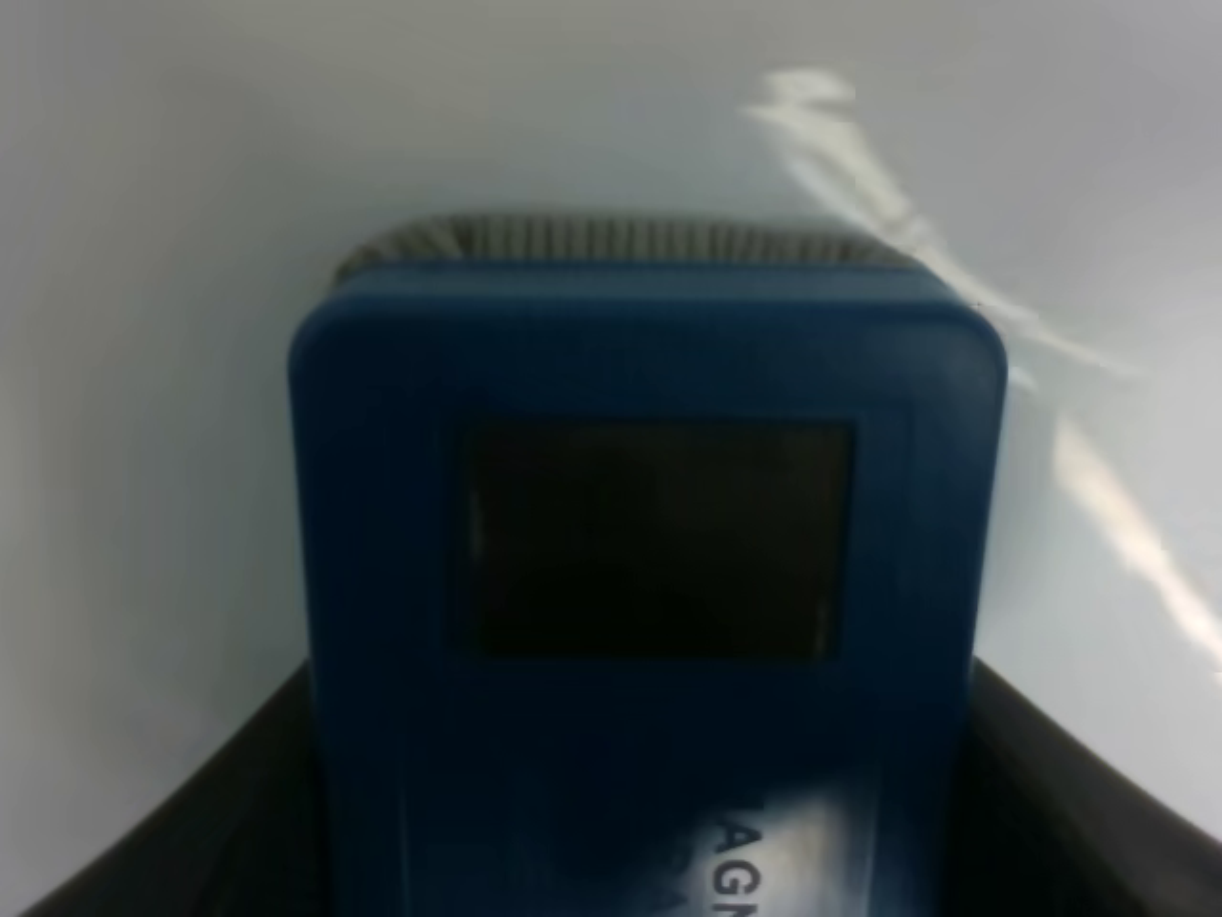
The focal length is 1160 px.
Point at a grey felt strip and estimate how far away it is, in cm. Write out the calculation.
Position in the image: (631, 239)
Edges: (353, 251), (872, 237)
Span in the image = sqrt((872 - 353)^2 + (251 - 237)^2) = 519 px
True span: about 4.9 cm
Distance from the camera = focal length * true span / span in the image = 1160 * 4.9 / 519 = 11.0 cm
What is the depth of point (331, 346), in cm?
8.9
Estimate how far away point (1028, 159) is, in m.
0.110
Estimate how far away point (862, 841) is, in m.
0.103
